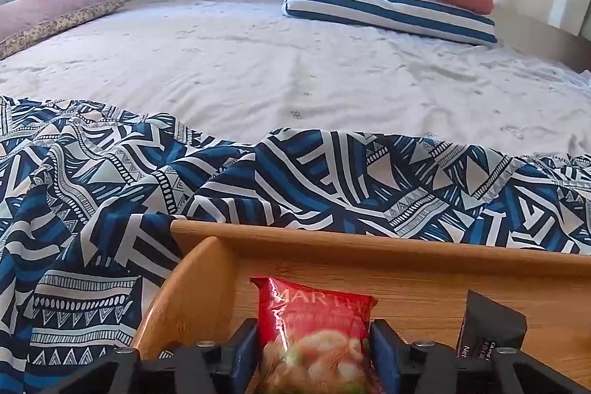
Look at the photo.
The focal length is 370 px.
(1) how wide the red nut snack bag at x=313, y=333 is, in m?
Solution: about 0.037 meters
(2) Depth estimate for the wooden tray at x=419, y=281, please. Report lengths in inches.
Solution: about 8.4 inches
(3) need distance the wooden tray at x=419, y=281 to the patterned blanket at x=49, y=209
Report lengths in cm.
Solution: about 25.4 centimeters
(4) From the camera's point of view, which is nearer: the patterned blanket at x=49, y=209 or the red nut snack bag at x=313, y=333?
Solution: the red nut snack bag
